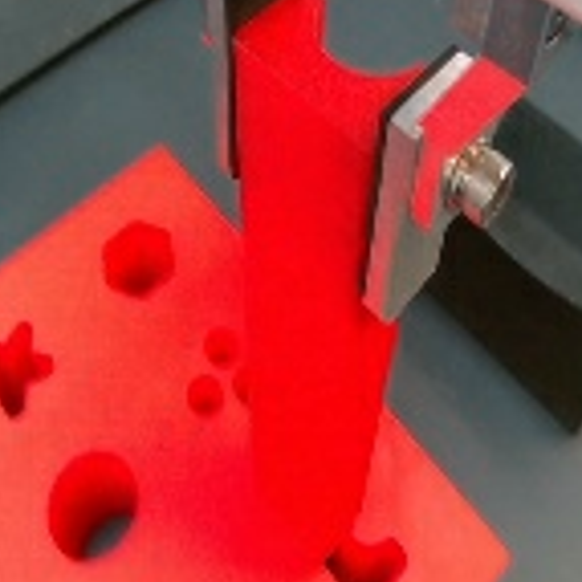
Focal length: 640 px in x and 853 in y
Question: I'd like the distance from the camera to pixel x=559, y=400.
A. 6.5in B. 12.6in
Answer: B

Question: Estimate depth: pixel x=213, y=331.
A. 94.2in B. 22.9in C. 11.3in D. 46.5in
Answer: C

Question: What is the distance between pixel x=225, y=75 and pixel x=213, y=331, measured point to point?
A. 18.8in B. 11.0in C. 6.4in
Answer: C

Question: Check the photo: how much farther is pixel x=91, y=136 than pixel x=474, y=254?
A. 1.8in B. 0.9in C. 3.6in D. 0.4in
Answer: C

